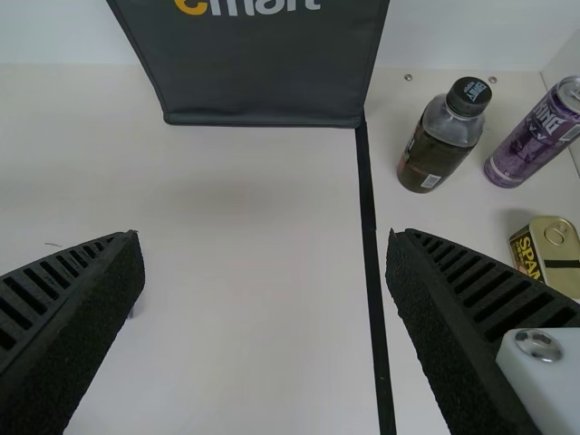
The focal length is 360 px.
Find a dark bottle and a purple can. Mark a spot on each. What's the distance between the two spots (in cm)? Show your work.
Dark bottle: pixel (441, 136), depth ≈ 39.0 cm
Purple can: pixel (539, 136), depth ≈ 41.1 cm
Difference across the image ≈ 12.4 cm
Depth difference = 41.1 − 39.0 = 2.1 cm
Distance = √(difference across the image² + depth difference²) = √(12.4² + 2.1²) = 12.6 cm
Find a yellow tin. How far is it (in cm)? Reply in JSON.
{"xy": [548, 254], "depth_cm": 41.3}
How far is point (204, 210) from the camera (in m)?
0.482
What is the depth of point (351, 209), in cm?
48.4
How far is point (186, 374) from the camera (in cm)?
39.5
